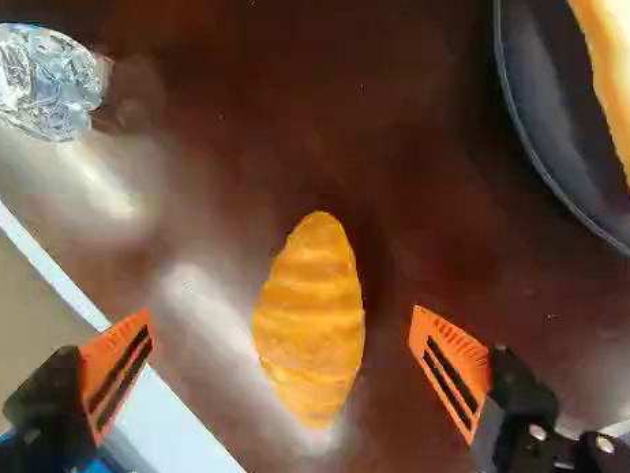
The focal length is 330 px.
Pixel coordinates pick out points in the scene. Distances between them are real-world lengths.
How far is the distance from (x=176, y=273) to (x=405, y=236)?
0.16 m

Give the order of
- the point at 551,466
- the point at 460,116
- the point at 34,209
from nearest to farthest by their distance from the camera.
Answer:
the point at 551,466
the point at 460,116
the point at 34,209

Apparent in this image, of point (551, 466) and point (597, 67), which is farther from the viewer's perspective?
point (597, 67)

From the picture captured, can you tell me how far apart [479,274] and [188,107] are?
7.58 inches

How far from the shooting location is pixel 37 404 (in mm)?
96

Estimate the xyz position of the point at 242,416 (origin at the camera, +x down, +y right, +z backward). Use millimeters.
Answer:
(142, -58, -247)

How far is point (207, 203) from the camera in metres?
0.21

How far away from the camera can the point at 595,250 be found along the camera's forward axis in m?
0.17

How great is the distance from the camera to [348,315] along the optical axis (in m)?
0.17

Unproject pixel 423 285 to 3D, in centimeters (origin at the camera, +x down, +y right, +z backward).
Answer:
(2.8, 6.0, -18.9)

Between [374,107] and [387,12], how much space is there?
41 millimetres

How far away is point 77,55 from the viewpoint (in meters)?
0.18

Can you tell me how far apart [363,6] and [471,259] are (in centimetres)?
13.7

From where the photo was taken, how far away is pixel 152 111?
0.20m

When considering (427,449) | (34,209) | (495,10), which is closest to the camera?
(495,10)

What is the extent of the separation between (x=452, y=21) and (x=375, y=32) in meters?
0.03

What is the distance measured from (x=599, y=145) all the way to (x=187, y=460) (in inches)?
71.67

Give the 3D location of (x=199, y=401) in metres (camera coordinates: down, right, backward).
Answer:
(0.136, -0.095, -0.254)

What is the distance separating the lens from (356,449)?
9.02 inches

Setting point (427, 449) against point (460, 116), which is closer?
point (460, 116)

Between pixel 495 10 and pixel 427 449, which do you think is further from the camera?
pixel 427 449

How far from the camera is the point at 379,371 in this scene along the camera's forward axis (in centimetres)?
21.0

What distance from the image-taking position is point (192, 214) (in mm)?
214
